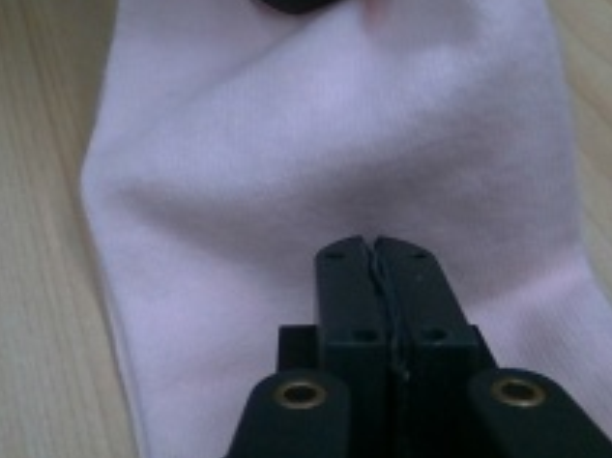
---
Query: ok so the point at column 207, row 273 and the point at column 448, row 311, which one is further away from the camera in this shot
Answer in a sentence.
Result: That would be the point at column 207, row 273.
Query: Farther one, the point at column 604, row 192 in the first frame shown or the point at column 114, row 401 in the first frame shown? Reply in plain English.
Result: Farther: the point at column 604, row 192 in the first frame shown
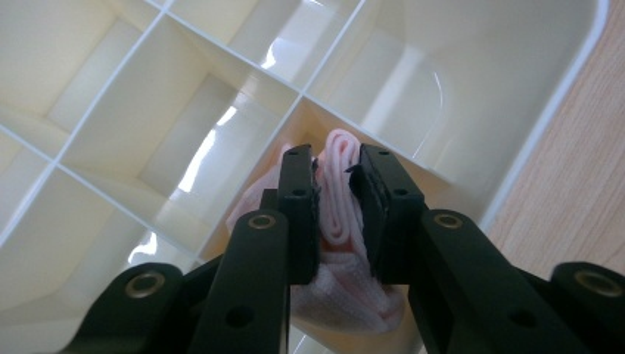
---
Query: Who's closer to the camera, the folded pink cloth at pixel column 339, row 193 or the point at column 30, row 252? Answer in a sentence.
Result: I'd say the folded pink cloth at pixel column 339, row 193.
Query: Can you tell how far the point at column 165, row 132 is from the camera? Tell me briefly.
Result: Approximately 6.0 inches.
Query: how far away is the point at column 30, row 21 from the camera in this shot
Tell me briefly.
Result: Somewhere near 5.0 inches.
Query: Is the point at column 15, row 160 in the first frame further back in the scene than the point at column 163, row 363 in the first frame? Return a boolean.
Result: true
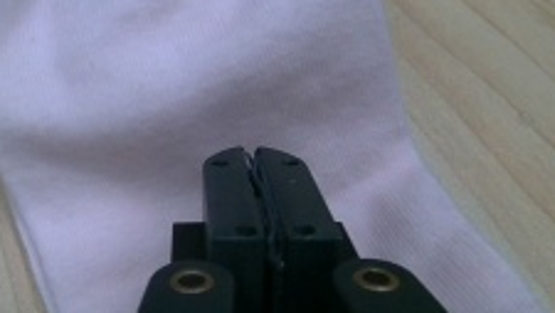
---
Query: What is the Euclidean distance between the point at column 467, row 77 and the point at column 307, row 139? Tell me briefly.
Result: Straight line: 2.2 inches.
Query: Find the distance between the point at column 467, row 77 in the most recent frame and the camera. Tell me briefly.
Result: Roughly 5.6 inches.
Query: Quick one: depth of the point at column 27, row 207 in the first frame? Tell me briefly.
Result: Somewhere near 4.7 inches.
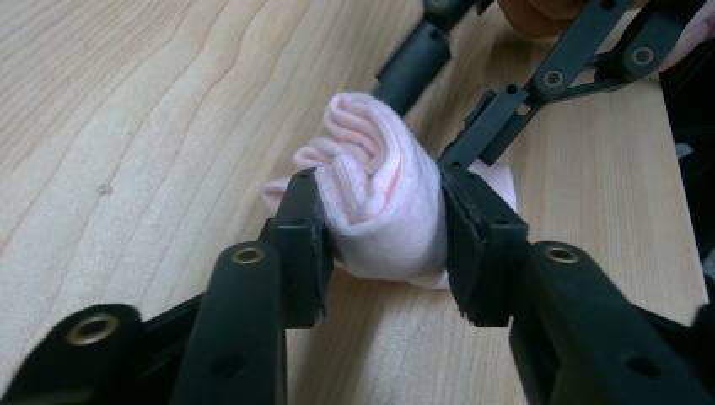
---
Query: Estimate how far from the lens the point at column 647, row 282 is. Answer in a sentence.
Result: The point at column 647, row 282 sits about 6.0 inches away.
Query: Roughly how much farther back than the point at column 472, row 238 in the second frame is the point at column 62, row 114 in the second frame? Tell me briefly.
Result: Just about 3.6 inches.
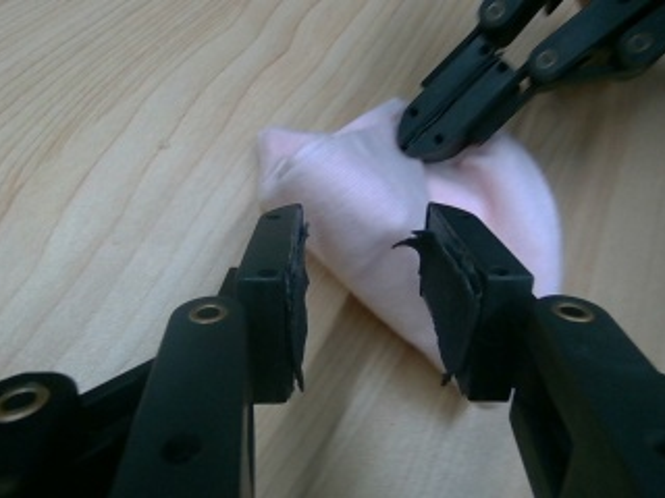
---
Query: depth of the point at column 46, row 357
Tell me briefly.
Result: 4.6 inches from the camera.
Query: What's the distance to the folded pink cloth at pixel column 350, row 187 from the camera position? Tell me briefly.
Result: 4.0 inches from the camera.
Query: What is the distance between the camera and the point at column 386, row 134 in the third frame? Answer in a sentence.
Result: That's 4.4 inches.
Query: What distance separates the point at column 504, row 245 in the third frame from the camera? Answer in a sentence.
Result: I'd say 4.8 inches.
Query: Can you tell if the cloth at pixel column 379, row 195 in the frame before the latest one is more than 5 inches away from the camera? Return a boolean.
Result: false
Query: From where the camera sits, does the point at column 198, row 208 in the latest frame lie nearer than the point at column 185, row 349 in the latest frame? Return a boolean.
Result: false
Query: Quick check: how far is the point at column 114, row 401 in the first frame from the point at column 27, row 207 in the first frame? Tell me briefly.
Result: About 1.7 inches, straight-line.
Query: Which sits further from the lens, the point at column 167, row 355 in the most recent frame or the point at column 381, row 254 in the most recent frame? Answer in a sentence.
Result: It would be the point at column 381, row 254 in the most recent frame.
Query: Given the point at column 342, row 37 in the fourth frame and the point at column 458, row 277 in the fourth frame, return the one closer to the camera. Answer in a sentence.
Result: The point at column 458, row 277 in the fourth frame is in front.
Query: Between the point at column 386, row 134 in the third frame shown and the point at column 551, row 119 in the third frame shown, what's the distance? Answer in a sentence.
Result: My estimate is 2.1 inches.
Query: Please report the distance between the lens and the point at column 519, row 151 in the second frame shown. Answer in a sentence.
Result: That's 3.0 inches.
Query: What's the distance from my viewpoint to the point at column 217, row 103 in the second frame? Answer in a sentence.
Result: Its depth is about 6.1 inches.
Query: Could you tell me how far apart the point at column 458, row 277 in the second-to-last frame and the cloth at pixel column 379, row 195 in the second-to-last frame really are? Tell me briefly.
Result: Somewhere around 1.0 inches.
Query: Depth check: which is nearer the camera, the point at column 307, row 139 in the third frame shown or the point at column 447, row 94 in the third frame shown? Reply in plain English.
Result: Looks like the point at column 307, row 139 in the third frame shown.
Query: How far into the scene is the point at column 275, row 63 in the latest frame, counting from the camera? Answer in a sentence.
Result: It's 7.3 inches away.
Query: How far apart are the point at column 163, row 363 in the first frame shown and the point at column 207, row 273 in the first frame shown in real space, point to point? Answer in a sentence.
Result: I get 0.6 inches.
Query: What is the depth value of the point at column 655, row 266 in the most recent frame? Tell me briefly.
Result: Maybe 6.5 inches.
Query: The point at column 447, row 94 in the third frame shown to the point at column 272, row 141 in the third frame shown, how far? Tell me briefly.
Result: Roughly 2.2 inches in a straight line.
